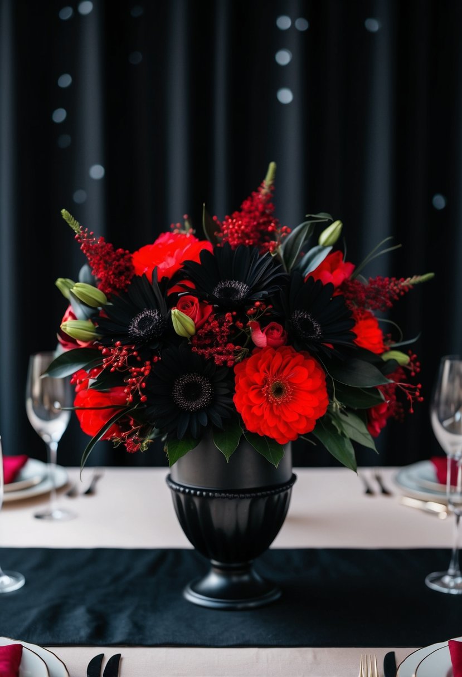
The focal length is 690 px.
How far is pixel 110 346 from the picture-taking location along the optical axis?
820mm

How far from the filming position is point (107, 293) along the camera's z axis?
874mm

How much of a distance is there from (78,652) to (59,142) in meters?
2.11

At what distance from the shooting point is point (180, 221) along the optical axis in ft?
8.11

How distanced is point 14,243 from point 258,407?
1896 mm

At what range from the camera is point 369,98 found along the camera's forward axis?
2541 mm

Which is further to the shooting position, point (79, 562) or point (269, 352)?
point (79, 562)

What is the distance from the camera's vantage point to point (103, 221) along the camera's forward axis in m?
2.47

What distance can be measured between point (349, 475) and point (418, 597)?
1.77 feet

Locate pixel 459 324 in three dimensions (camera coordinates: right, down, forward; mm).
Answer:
(877, -55, 2650)

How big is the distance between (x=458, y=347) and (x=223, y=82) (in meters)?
1.32

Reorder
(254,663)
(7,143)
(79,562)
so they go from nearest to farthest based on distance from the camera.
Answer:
(254,663), (79,562), (7,143)

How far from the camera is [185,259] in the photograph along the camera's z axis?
84 centimetres

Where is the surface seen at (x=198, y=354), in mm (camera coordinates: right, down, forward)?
(-37, 19, 793)

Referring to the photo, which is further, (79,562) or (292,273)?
(79,562)

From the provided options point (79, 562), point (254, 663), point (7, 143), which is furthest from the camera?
point (7, 143)

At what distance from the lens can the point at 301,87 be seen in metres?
2.46

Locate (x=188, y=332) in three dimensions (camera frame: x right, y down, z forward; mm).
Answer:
(-48, -7, 780)

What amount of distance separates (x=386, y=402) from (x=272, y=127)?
1.86 metres

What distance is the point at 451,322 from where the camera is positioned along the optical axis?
8.70ft

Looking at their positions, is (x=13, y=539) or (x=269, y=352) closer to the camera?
(x=269, y=352)

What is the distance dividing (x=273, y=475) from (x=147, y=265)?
309 millimetres

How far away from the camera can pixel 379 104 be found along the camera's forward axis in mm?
2529
